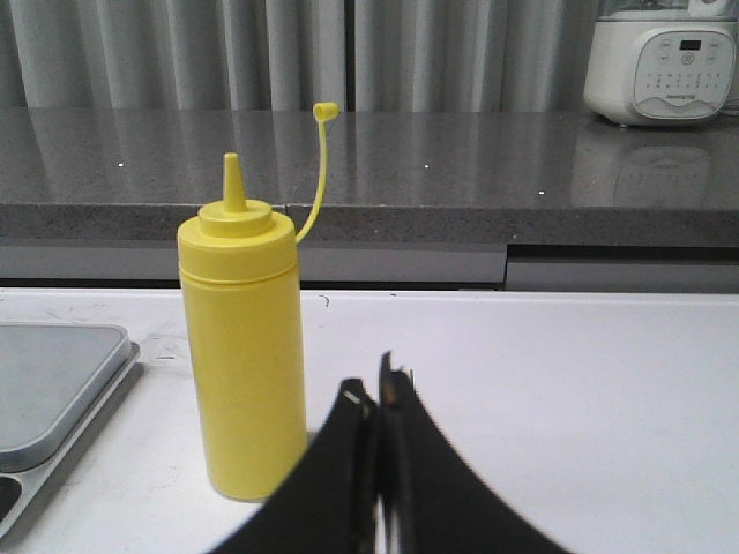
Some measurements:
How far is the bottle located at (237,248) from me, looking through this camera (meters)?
approx. 0.277 meters
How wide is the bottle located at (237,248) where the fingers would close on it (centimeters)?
approx. 5.9 centimeters
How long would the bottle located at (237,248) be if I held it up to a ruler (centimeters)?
approx. 19.9 centimeters
